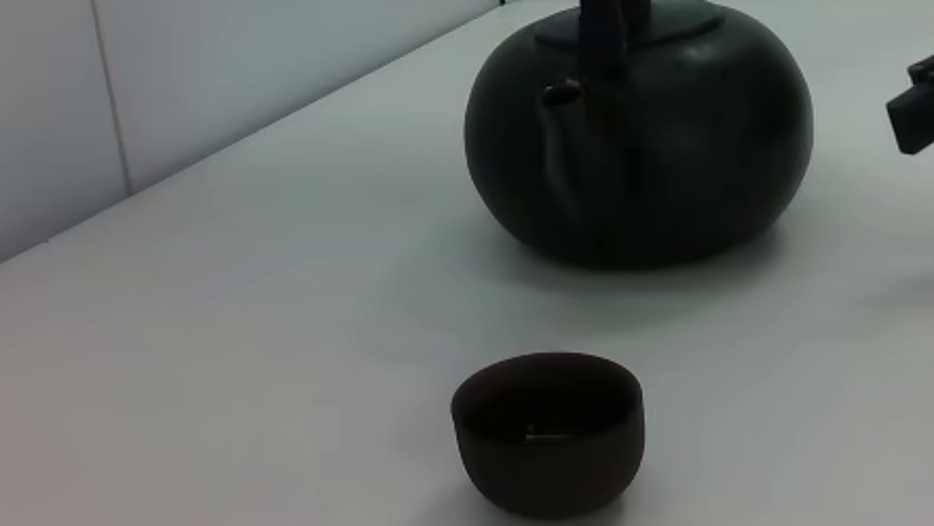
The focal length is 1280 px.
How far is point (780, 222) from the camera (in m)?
0.510
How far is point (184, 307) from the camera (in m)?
0.509
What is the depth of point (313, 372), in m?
0.440
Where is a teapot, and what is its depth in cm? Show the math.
Location: (639, 121)
Endpoints: (529, 25), (809, 155)
Size in the image = √((809 - 529)² + (155 - 25)²) = 309 px
Physical size ≈ 11.6 cm
Depth = focal length · physical size / size in the image = 1280 · 11.6 / 309 = 48.1 cm
